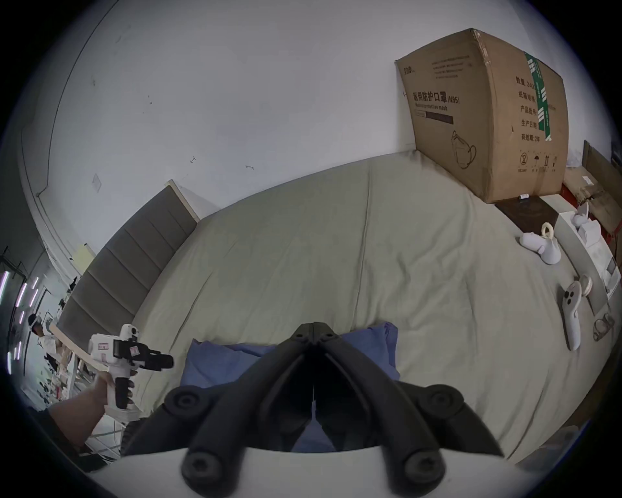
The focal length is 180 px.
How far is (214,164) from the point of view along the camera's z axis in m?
0.957

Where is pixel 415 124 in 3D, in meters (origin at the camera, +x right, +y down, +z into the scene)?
(0.526, -0.630, 0.687)

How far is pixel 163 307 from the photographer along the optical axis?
0.552 m

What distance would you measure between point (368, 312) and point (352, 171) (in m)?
0.679

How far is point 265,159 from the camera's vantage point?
93.7cm

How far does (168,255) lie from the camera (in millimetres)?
909

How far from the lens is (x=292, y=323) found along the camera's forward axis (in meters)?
0.340

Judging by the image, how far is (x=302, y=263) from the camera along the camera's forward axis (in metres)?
0.454

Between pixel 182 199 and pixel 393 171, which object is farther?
pixel 182 199

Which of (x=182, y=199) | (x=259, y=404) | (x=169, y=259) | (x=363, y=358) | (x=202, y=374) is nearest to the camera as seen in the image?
(x=259, y=404)

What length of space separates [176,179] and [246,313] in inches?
47.19

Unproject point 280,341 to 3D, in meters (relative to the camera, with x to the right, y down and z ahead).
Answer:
(-0.057, 0.174, 0.318)

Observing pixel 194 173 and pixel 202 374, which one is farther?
pixel 194 173

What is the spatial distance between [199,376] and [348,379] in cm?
42.8

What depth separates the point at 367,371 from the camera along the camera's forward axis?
6.1 cm

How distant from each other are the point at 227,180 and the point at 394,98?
3.485 feet

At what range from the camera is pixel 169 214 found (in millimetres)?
967

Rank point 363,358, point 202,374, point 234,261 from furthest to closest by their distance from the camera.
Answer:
point 234,261, point 202,374, point 363,358

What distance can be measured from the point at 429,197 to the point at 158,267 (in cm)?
131.3

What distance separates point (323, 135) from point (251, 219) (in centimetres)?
56.3

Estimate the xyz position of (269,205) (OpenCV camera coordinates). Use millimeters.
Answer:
(-196, -207, 830)

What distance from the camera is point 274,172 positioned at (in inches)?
38.89
